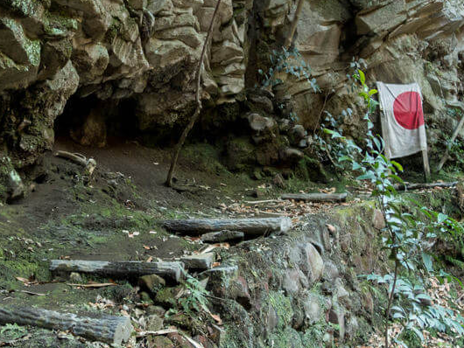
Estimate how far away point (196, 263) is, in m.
5.734
